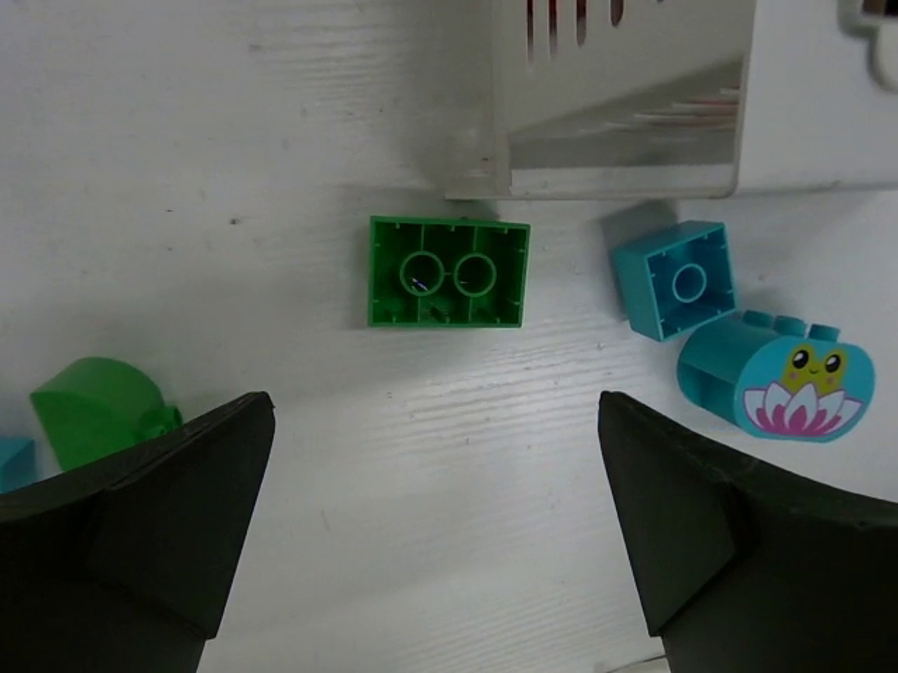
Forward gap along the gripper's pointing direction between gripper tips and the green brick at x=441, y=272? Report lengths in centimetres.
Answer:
Approximately 3.6 centimeters.
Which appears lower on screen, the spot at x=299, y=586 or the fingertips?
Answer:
The spot at x=299, y=586.
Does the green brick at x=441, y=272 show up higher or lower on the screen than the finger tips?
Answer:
Higher.
